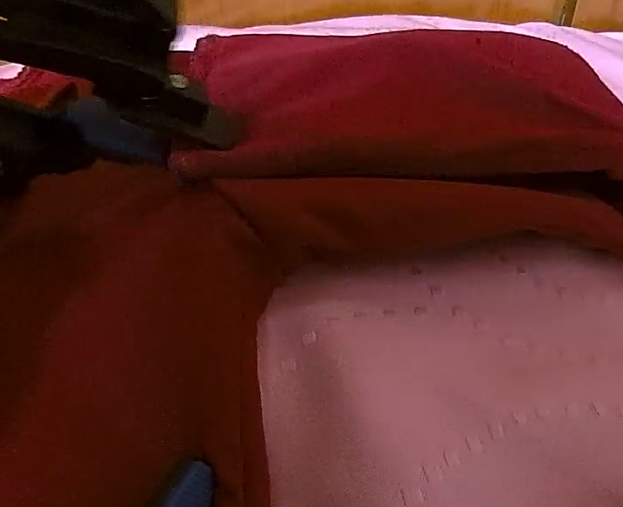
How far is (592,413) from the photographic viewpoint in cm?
12.0

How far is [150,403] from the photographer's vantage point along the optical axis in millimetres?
123

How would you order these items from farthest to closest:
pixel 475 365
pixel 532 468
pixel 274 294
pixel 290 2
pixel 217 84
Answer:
pixel 290 2 > pixel 217 84 > pixel 274 294 > pixel 475 365 > pixel 532 468

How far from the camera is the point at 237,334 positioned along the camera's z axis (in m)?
0.136

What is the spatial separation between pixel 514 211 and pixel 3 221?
6.89 inches

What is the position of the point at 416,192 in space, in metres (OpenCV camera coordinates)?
(0.031, -0.018, 0.159)

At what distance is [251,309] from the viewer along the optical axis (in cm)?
14.5

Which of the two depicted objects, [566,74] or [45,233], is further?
[566,74]

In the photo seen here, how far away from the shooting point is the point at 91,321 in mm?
141

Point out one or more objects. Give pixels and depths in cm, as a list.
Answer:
- sleeve [440, 152]: 16.3 cm
- pink cloth [614, 430]: 11.4 cm
- shirt [49, 388]: 12.5 cm

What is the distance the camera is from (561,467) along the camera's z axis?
0.108m

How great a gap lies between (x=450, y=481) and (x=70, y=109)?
0.148 m

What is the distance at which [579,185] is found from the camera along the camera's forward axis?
0.556ft

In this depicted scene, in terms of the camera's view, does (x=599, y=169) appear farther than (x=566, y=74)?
No

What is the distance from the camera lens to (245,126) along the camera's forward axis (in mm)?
185

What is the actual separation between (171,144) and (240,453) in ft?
0.347

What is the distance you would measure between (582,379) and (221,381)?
3.72 inches

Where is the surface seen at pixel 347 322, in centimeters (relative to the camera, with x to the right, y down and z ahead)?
(1.0, 1.9, 14.6)
